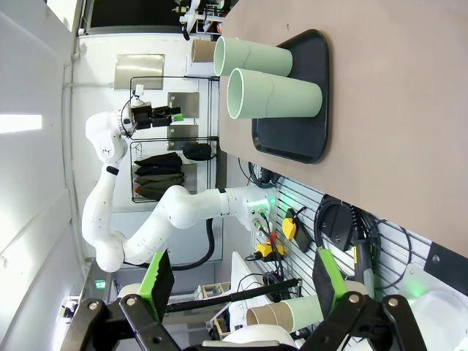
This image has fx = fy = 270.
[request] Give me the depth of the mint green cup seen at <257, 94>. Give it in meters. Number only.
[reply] 0.404
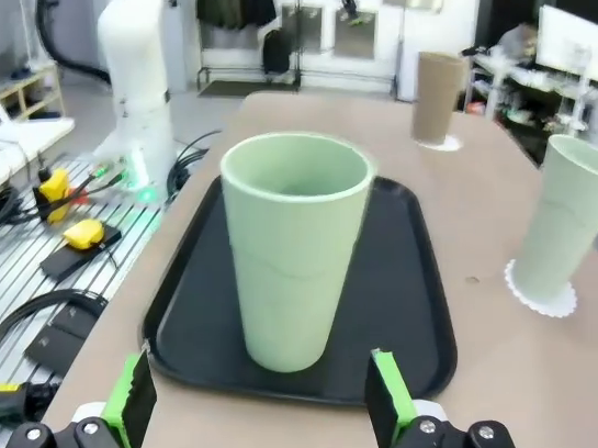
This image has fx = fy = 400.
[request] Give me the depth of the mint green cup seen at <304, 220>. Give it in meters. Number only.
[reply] 0.198
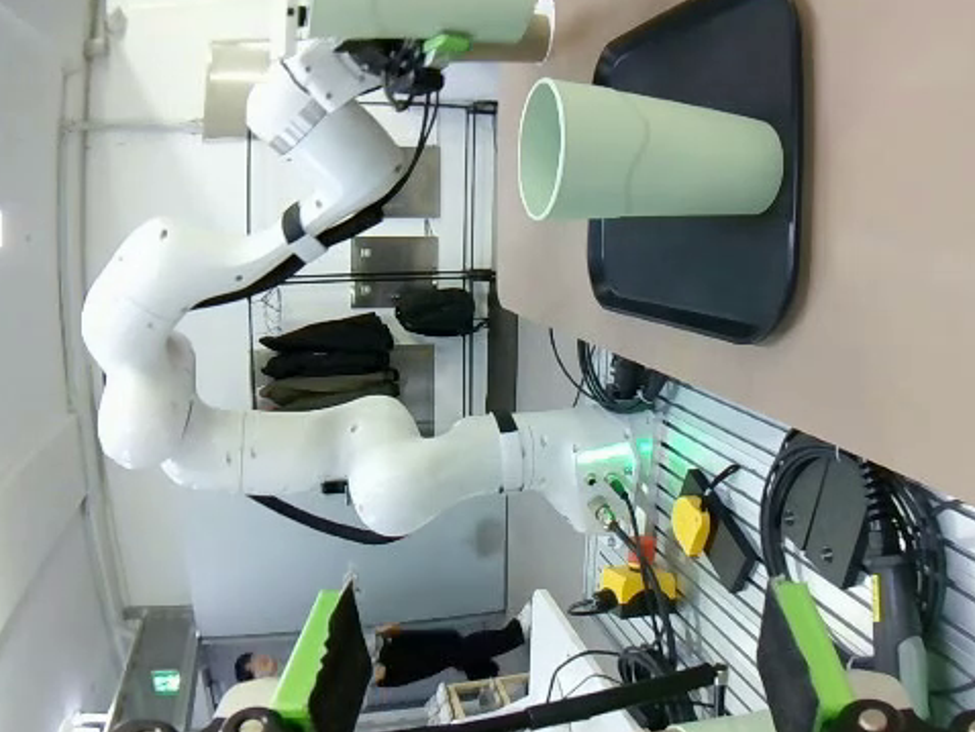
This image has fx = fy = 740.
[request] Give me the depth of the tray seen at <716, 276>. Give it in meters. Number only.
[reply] 0.545
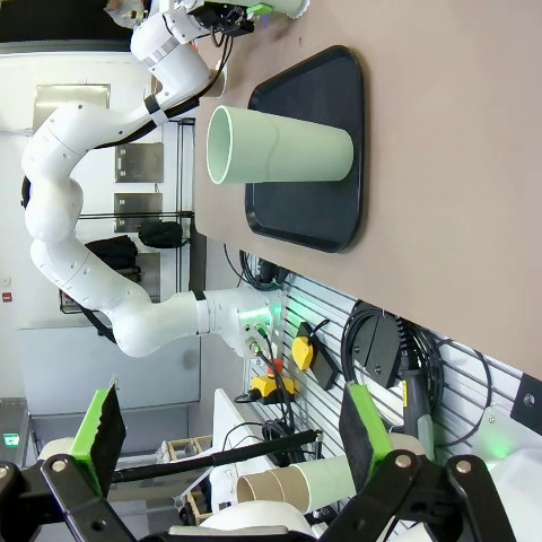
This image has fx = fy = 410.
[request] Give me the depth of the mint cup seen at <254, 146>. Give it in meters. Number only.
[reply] 0.405
